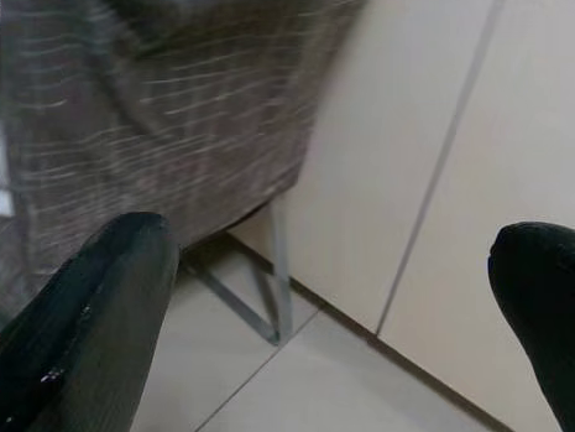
- viewer distance to the spot at pixel column 104, row 194: 42.5 cm
- distance to the spot at pixel column 395, row 250 minus distance to the spot at pixel column 90, row 359: 68.4 cm
- est. distance the spot at pixel column 104, row 194 to the spot at pixel column 550, row 254: 39.7 cm
- the spot at pixel column 181, row 214 distance from lens: 54.1 cm
- the spot at pixel column 97, row 147 range from camera: 37.8 cm
- camera-to-spot at pixel column 552, row 311 distance: 8.0 cm
- the spot at pixel column 550, row 254 depth estimate: 8.1 cm
